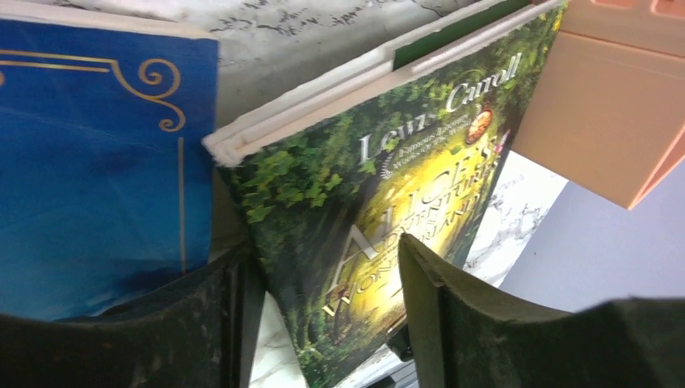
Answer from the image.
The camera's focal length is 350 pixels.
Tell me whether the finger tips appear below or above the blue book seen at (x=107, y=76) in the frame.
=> Below.
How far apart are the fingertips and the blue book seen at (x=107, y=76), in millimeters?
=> About 102mm.
